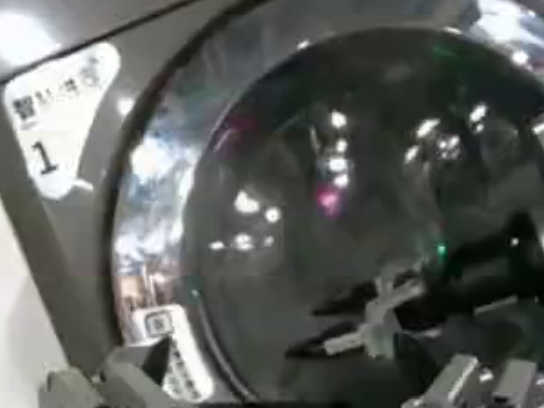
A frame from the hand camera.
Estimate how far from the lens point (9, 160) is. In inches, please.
23.3 in
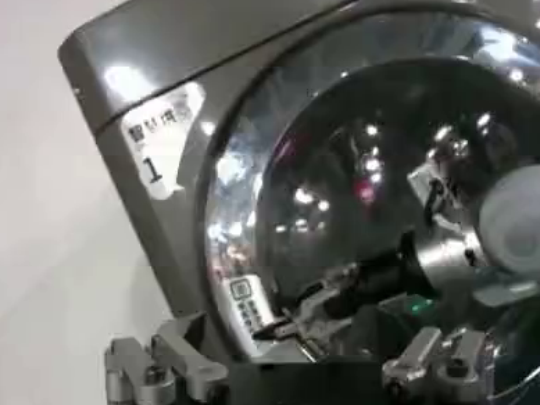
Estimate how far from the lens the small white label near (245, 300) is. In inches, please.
23.6 in
